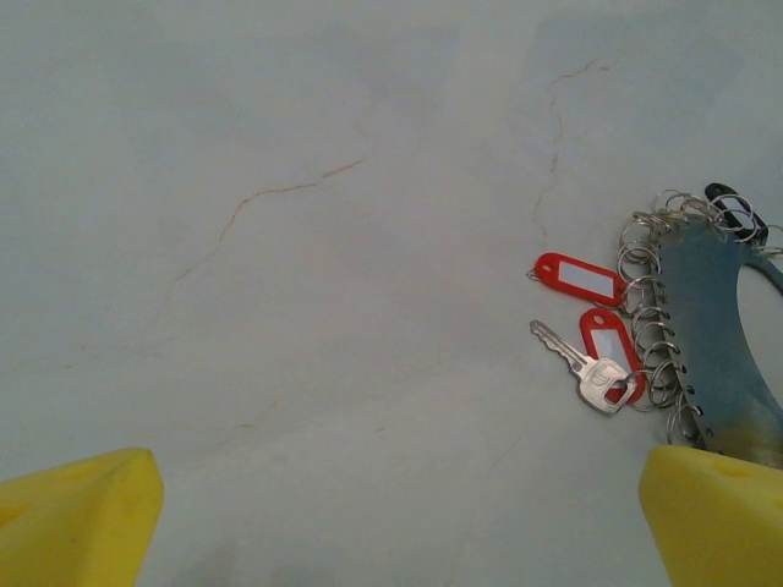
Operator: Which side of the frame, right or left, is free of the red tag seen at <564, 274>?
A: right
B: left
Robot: B
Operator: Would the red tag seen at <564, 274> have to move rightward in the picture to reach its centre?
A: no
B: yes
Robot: A
